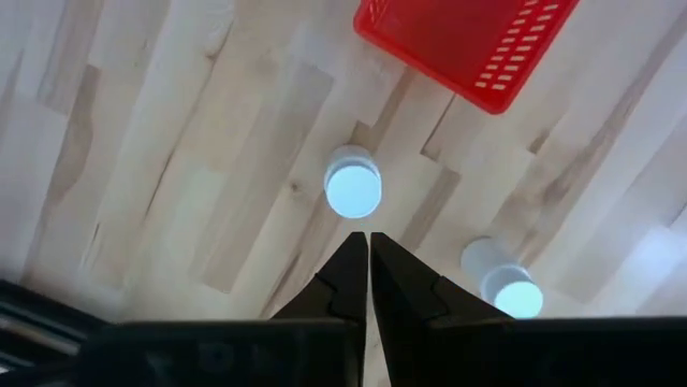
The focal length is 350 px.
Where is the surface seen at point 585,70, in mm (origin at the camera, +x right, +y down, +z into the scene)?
(193, -96, 271)

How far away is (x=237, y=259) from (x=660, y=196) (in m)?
0.38

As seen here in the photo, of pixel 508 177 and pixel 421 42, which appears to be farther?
pixel 508 177

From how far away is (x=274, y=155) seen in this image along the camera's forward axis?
0.29m

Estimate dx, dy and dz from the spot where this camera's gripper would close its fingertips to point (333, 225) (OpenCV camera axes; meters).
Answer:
(-0.017, 0.010, 0.199)

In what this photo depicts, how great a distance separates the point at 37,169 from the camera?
0.30m

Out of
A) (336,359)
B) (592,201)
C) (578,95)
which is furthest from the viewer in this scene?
(592,201)

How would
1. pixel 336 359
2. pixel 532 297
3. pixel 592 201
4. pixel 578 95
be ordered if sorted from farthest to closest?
pixel 592 201, pixel 578 95, pixel 532 297, pixel 336 359

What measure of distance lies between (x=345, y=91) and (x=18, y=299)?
0.36 metres

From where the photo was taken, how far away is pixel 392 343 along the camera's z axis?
0.269 feet

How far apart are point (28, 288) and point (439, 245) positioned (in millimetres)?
392

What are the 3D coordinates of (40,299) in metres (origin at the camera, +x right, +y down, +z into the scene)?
(-0.289, 0.102, 0.331)

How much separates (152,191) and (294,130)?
13.6 cm

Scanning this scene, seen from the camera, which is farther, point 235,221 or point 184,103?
point 235,221

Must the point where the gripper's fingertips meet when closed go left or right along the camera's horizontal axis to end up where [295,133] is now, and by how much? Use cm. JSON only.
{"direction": "left", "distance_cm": 4.7}

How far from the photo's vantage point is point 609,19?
0.26m

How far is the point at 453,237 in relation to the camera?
0.31 meters

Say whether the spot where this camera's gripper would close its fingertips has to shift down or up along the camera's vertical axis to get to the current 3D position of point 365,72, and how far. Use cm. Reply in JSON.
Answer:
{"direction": "up", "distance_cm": 11.2}

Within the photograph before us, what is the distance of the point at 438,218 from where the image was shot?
30.6 centimetres

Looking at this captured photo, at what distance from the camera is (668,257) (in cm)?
31.5

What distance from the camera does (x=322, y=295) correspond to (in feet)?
0.22

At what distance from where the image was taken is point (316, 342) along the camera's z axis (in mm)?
34

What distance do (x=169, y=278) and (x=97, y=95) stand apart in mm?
170

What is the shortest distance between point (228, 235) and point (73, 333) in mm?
180

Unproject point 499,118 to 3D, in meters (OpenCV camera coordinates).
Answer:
(0.129, -0.060, 0.281)

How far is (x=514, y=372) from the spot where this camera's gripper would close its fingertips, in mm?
73

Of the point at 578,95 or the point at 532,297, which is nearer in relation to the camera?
the point at 532,297
